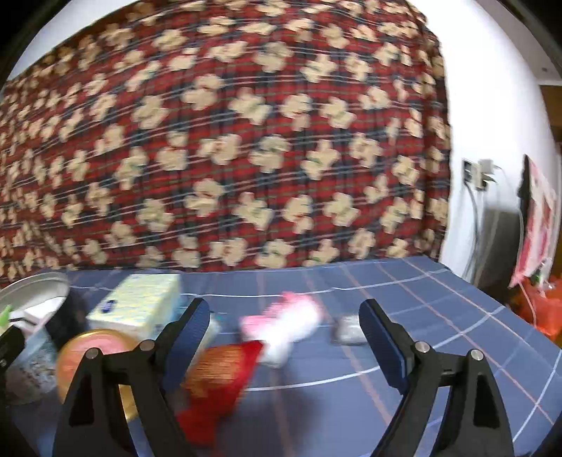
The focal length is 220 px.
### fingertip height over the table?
Approximately 4.5 in.

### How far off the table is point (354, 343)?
Approximately 0.0 in.

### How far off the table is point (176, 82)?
Approximately 15.5 in.

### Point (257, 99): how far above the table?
Approximately 13.6 in.

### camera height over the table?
Approximately 7.4 in.

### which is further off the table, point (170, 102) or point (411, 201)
Point (170, 102).

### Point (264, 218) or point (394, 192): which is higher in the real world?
Point (394, 192).

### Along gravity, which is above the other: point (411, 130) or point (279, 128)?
Point (411, 130).

